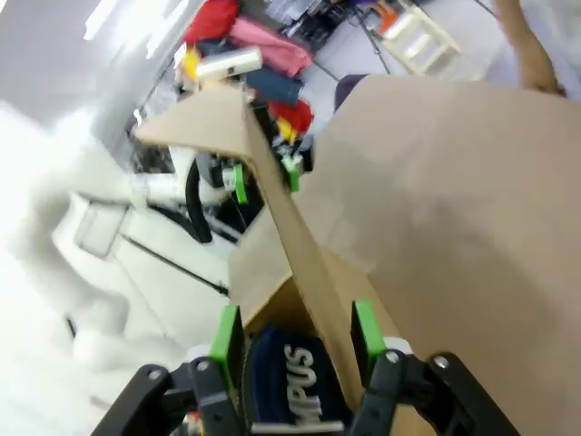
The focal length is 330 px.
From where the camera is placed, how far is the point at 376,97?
1.989ft

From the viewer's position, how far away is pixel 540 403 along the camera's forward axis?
0.151 meters

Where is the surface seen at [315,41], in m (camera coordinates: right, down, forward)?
(0.476, -3.664, 5.883)

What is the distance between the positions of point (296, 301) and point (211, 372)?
0.929ft

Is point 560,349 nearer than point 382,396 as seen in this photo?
No

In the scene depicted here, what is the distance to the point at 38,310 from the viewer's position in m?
1.187

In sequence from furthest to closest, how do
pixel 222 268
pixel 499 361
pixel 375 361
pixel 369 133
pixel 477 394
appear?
pixel 222 268 → pixel 369 133 → pixel 499 361 → pixel 375 361 → pixel 477 394

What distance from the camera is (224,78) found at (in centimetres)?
35.8

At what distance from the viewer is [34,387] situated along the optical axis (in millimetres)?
957

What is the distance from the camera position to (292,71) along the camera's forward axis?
169.8 centimetres

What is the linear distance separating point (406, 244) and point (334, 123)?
455 mm

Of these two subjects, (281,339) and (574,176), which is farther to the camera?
(281,339)

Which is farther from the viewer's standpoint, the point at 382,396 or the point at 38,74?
the point at 38,74

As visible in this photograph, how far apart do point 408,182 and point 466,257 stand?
0.155 m

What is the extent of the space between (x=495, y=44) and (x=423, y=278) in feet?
6.724

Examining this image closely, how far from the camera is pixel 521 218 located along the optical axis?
0.784 ft

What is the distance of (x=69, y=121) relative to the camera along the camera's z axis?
10.014ft

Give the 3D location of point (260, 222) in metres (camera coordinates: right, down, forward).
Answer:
(-0.078, -0.004, 0.812)

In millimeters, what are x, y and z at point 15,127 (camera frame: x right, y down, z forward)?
(-1595, -560, 1358)

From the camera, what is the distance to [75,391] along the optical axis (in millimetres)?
1083

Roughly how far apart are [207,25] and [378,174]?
1.508 meters

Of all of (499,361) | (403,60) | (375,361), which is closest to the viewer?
(375,361)

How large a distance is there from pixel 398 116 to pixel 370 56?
3.280 m
